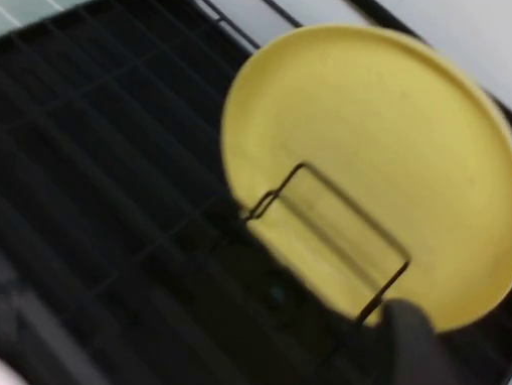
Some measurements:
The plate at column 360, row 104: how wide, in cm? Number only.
20.7
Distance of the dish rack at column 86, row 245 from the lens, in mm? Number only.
393
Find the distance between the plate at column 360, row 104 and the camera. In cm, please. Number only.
37.9
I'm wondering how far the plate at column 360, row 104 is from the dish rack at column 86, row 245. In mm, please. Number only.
196
